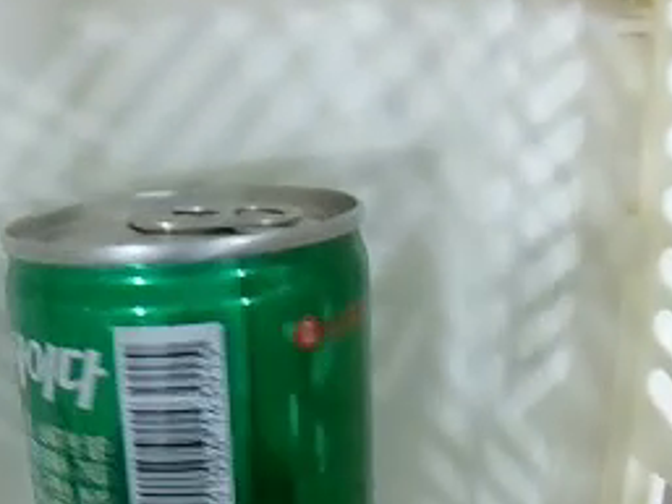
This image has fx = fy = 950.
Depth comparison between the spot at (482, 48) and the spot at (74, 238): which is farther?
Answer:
spot at (482, 48)
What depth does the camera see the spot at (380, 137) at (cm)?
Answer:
17
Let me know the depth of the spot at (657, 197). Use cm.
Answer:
17
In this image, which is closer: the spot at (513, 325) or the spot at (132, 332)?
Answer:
spot at (132, 332)
